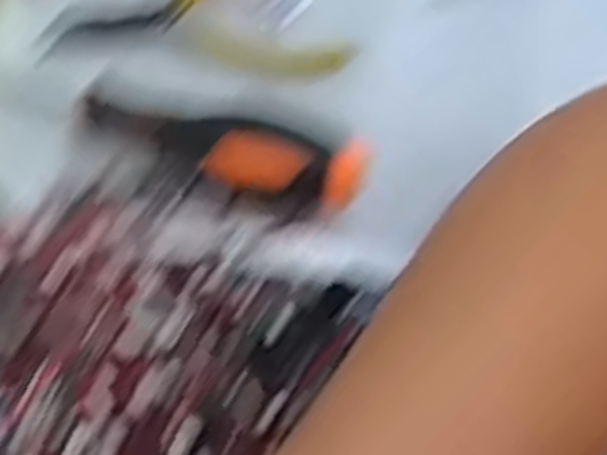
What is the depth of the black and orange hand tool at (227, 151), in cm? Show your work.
Opposite edges: (84, 114), (366, 174)
True size parallel to the image plane ≈ 10.3 cm
Apparent size = sqrt((366 - 84)^2 + (174 - 114)^2) = 288 px
Focal length ≈ 1020 px
Depth = focal length * true size / apparent size = 1020 * 10.3 / 288 = 36.5 cm
